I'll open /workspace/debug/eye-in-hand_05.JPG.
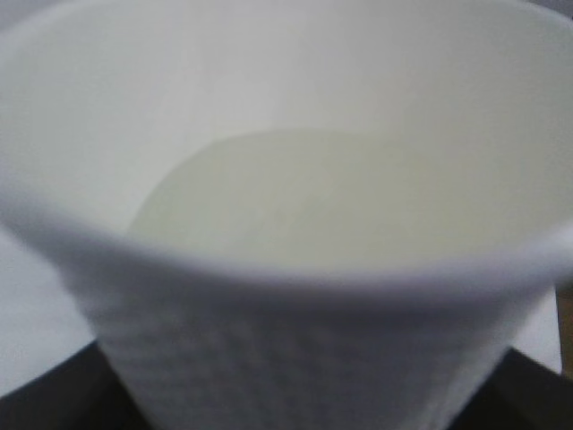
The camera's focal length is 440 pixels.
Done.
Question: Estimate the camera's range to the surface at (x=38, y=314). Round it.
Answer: Roughly 31 centimetres.

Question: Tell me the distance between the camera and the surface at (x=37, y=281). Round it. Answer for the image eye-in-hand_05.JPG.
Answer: Roughly 33 centimetres.

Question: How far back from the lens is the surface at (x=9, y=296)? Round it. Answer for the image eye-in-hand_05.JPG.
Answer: Roughly 32 centimetres.

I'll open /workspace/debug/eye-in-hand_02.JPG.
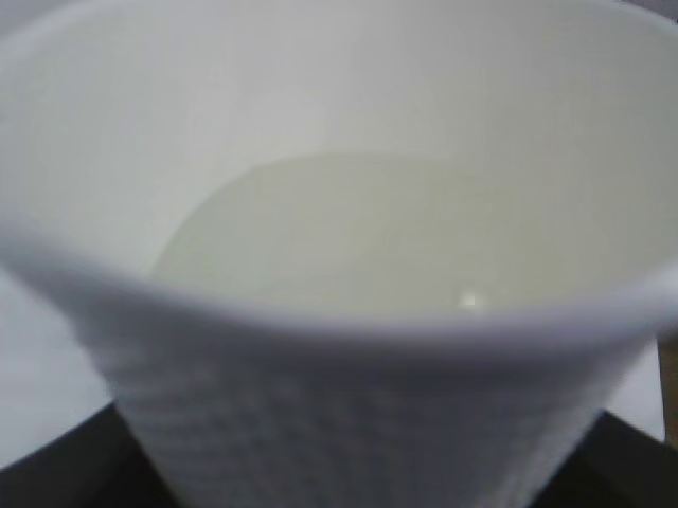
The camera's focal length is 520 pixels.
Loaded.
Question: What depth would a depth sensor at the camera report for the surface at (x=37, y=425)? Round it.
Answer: Roughly 28 centimetres.

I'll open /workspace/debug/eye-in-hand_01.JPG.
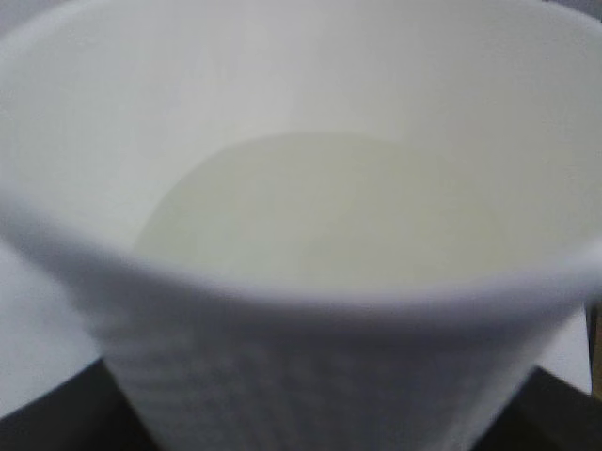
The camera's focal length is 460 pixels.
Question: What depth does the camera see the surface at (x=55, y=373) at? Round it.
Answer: Roughly 28 centimetres.

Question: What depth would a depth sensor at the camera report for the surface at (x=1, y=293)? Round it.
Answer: Roughly 33 centimetres.

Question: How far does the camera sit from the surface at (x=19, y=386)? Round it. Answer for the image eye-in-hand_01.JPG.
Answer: Roughly 27 centimetres.

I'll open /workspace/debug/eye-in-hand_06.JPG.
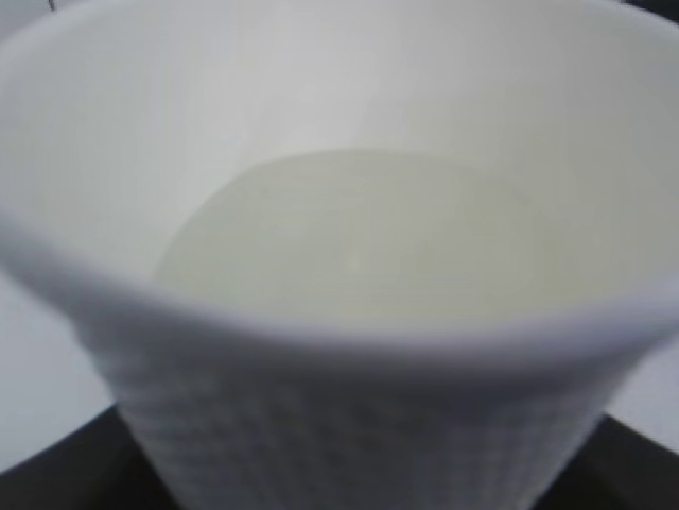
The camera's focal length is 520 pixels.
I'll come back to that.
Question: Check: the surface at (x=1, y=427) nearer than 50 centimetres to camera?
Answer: Yes.

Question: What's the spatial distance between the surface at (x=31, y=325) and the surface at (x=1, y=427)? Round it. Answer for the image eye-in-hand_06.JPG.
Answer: Roughly 8 centimetres.

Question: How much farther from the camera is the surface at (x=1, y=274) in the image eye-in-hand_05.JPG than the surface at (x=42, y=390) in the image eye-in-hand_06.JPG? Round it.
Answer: 4 centimetres.

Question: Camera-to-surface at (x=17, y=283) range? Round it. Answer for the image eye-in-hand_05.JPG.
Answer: Roughly 33 centimetres.

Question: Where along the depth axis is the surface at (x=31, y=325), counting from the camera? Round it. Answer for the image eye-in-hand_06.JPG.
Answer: Roughly 33 centimetres.

